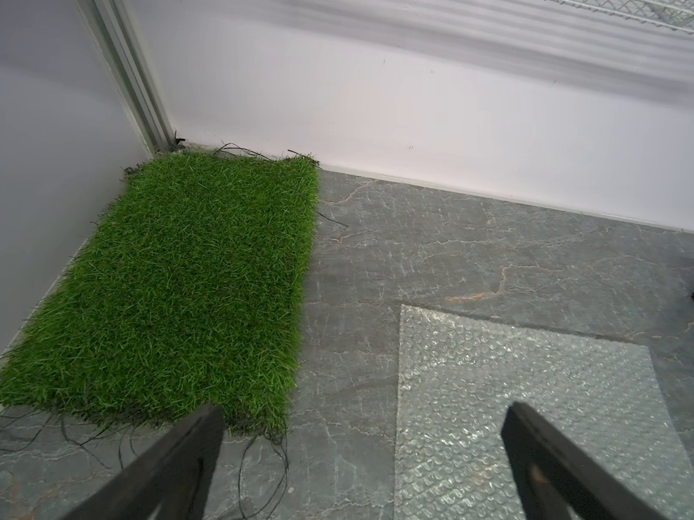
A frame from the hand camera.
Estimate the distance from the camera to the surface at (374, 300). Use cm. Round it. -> about 35cm
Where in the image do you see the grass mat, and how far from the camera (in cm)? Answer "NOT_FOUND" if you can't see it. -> (169, 278), 31cm
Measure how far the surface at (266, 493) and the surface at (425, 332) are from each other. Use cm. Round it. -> about 21cm
